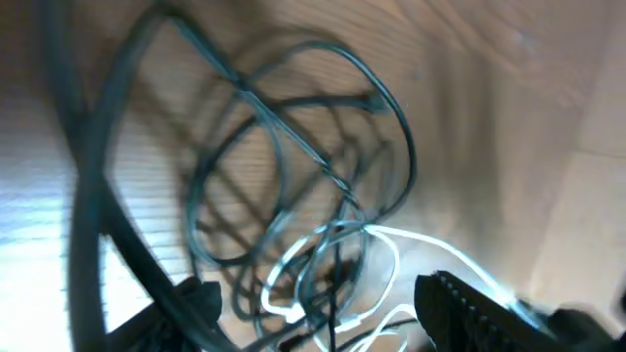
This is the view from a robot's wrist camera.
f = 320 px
Between the surface at x=526, y=246 and the surface at x=176, y=181, the one lying at greater depth is the surface at x=526, y=246.
Between the surface at x=500, y=96 and the surface at x=587, y=145, the one lying at greater depth is the surface at x=587, y=145.
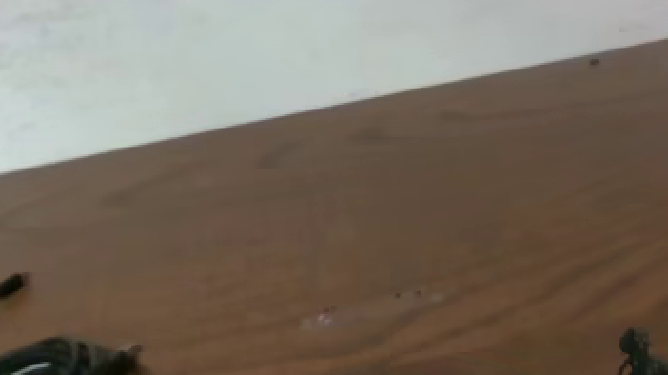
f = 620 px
Between the surface at x=305, y=99 and the surface at x=665, y=316, the one lying at greater depth is the surface at x=305, y=99.
Between the surface at x=48, y=347 and the surface at x=634, y=153, the one lying at greater depth is the surface at x=634, y=153.
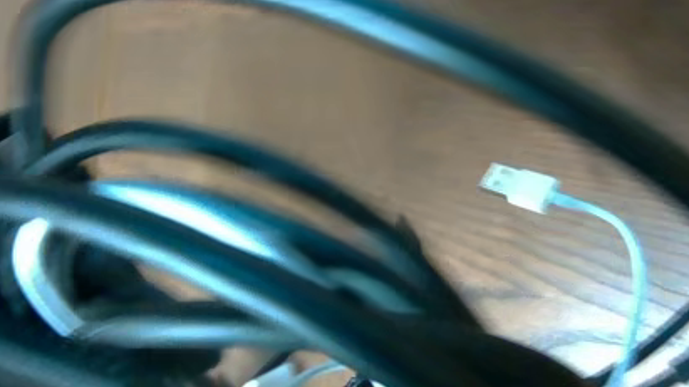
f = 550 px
Between the surface at x=555, y=9 and the surface at x=408, y=208, the one lying at greater depth is the surface at x=408, y=208.
Between the surface at x=357, y=56 and the surface at x=520, y=243, the one lying at greater depth is the surface at x=357, y=56.
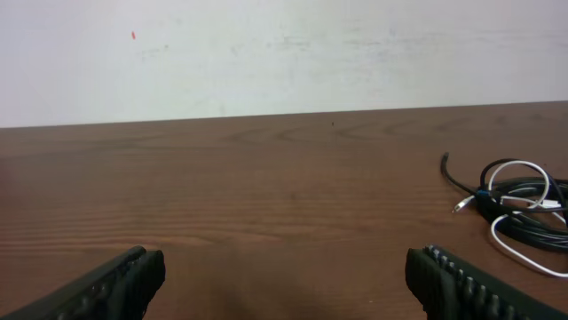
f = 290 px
Between the surface at x=372, y=202 and the surface at x=446, y=122, the one lying at greater depth is the surface at x=446, y=122.
Between the surface at x=477, y=250 and the surface at x=108, y=124, the one lying at greater depth is the surface at x=108, y=124.
